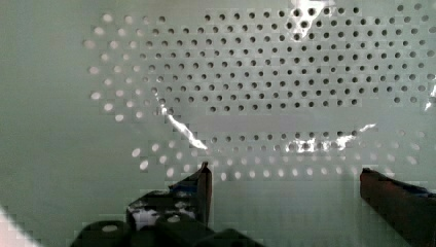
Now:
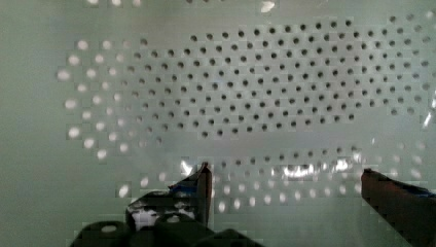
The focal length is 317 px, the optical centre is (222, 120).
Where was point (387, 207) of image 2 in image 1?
on the gripper
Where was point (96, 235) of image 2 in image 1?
on the gripper
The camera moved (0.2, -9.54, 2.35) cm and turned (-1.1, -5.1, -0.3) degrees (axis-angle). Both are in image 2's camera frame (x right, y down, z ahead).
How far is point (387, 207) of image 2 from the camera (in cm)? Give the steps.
In image 1: it moves with the camera, so can't triangulate
Depth by eye ≈ 14.7 cm
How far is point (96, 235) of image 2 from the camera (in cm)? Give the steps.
In image 1: it moves with the camera, so can't triangulate
Depth by eye ≈ 9.3 cm
